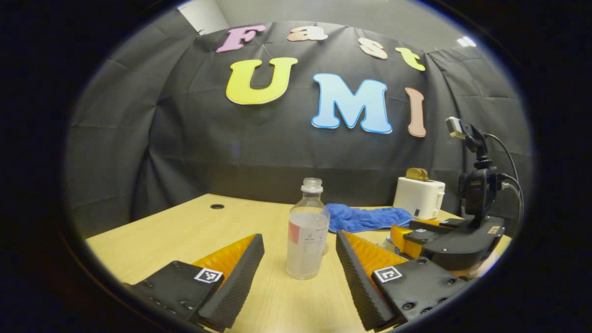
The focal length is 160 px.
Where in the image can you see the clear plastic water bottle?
(307, 232)

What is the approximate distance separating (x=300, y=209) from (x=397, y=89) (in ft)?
2.984

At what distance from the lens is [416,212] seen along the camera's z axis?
1.542 feet

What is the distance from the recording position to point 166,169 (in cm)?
69.9

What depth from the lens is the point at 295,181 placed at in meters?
0.699

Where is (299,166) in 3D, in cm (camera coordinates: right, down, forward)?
(1.5, 0.0, 69.4)

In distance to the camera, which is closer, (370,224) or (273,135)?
(370,224)

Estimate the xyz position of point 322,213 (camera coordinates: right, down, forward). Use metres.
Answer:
(0.037, 0.074, 0.207)

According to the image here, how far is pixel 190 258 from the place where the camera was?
0.216 m

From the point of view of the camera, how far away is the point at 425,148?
662 mm

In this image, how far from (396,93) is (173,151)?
1.302 metres

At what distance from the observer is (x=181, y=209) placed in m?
0.455

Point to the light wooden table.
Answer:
(176, 232)

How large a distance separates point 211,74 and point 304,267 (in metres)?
1.044

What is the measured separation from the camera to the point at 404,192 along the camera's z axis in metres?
0.569

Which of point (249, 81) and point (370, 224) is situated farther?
point (249, 81)

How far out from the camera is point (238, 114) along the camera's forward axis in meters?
0.680

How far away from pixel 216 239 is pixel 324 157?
554 millimetres

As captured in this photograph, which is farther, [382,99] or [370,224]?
[382,99]
